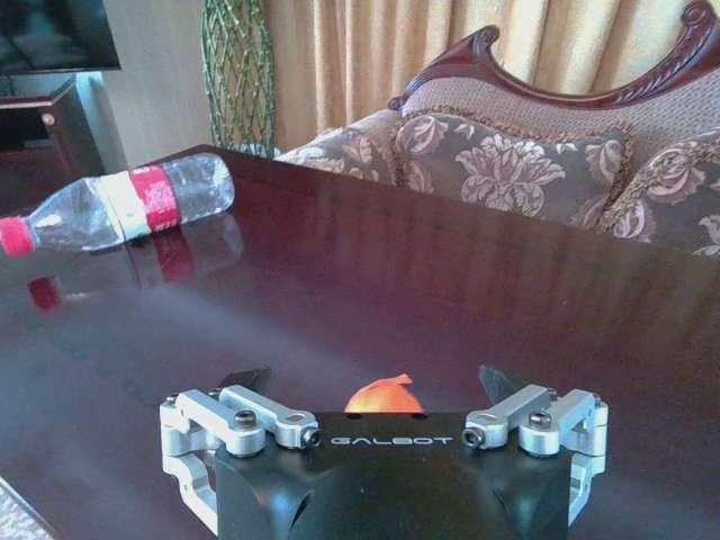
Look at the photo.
### How far into the scene is the spot at pixel (536, 37), counting from the camera?
A. 71.5 centimeters
B. 113.1 centimeters
C. 179.0 centimeters
C. 179.0 centimeters

### Judge whether the small orange scrap at (383, 396) lies more than 47 centimeters away from the camera.
A. Yes
B. No
B. No

### How far does the camera sit from the spot at pixel (144, 206)?
A. 132.3 centimeters
B. 74.2 centimeters
C. 41.6 centimeters
D. 23.4 centimeters
C. 41.6 centimeters

### Estimate how far from the lens the spot at pixel (191, 197) is.
A. 44.0 centimeters
B. 23.8 centimeters
C. 12.8 centimeters
A. 44.0 centimeters

### What's the distance to the spot at pixel (83, 449) from the camera position?
A. 24.9 centimeters
B. 35.7 centimeters
C. 51.3 centimeters
A. 24.9 centimeters

### What's the extra depth of the spot at pixel (214, 92) beyond the spot at pixel (641, 196)?
A. 72.6 centimeters
B. 147.4 centimeters
C. 35.8 centimeters
A. 72.6 centimeters

### What's the range from the camera to the spot at pixel (563, 82)?
A. 116.8 centimeters
B. 45.3 centimeters
C. 187.5 centimeters
D. 72.7 centimeters
C. 187.5 centimeters

